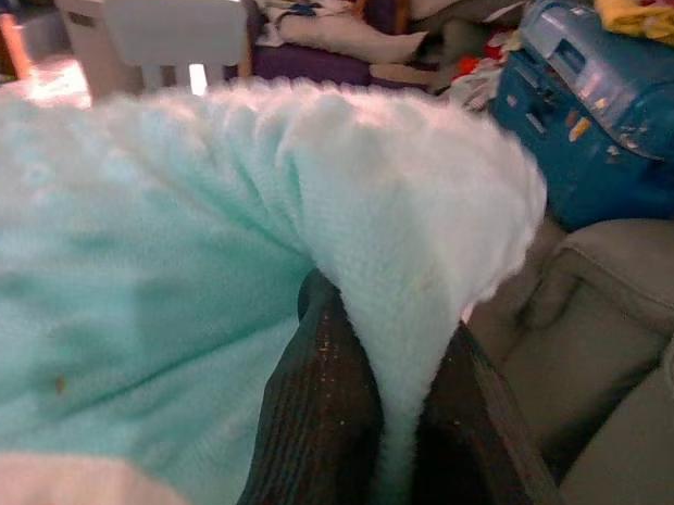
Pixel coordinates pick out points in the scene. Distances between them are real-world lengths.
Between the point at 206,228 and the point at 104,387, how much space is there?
4.2 cm

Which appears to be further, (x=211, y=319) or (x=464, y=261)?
(x=211, y=319)

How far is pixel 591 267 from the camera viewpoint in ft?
2.176

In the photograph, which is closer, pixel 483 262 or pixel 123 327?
pixel 483 262

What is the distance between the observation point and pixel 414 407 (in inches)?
2.45

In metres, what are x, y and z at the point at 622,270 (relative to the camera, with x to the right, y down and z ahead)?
(0.396, 0.026, 0.616)

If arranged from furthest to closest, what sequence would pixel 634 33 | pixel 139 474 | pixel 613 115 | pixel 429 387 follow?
pixel 634 33, pixel 613 115, pixel 139 474, pixel 429 387

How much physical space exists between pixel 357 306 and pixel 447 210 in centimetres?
2.2

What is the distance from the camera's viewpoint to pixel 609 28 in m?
0.848

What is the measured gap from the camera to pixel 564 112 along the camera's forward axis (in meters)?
0.862

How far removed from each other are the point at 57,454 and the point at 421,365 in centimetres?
8.3

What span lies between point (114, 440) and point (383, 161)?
81 millimetres

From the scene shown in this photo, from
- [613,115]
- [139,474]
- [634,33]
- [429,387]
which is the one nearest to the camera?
[429,387]

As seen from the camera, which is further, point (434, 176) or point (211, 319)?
point (211, 319)

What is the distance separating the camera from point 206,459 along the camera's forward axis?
0.092 m

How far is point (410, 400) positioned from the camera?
6.2 cm

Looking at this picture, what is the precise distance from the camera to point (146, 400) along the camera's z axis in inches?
3.90

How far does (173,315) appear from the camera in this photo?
104 millimetres

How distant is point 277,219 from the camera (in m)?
0.099

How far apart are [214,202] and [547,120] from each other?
97.5cm

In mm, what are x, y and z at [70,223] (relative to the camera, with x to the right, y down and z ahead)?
(-65, -7, 108)

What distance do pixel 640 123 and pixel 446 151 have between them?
29.85 inches

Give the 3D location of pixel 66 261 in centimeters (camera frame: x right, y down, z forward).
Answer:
(-6.4, 0.2, 10.4)
